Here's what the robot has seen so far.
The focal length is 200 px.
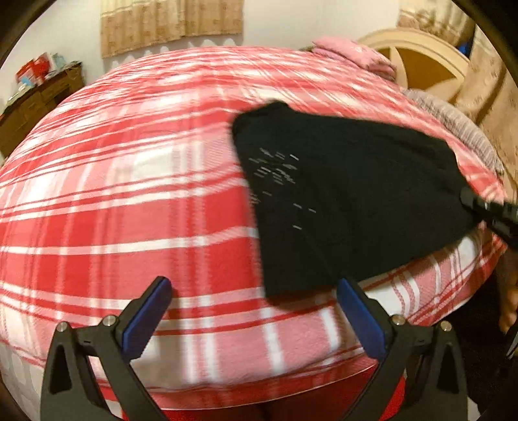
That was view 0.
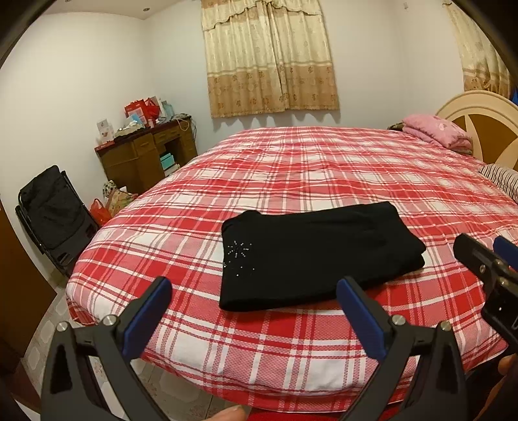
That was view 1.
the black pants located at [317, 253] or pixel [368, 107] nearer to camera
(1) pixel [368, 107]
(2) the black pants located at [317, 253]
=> (2) the black pants located at [317, 253]
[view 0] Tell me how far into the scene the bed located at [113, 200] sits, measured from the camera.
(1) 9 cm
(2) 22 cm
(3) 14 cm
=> (3) 14 cm
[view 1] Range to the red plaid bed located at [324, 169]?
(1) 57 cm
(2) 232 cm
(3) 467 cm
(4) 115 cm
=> (1) 57 cm
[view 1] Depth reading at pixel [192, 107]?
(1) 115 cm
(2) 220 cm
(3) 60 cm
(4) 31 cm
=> (2) 220 cm
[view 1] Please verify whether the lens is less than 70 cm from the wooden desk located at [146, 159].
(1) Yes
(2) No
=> (2) No
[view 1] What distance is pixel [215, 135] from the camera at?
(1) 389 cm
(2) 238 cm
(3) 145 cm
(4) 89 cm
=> (2) 238 cm
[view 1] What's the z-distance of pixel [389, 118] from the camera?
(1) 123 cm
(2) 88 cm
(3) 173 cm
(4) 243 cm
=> (3) 173 cm
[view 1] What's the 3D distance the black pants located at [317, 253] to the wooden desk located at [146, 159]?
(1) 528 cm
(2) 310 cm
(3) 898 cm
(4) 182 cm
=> (4) 182 cm
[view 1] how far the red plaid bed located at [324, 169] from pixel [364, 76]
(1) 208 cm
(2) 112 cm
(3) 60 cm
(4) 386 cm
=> (1) 208 cm
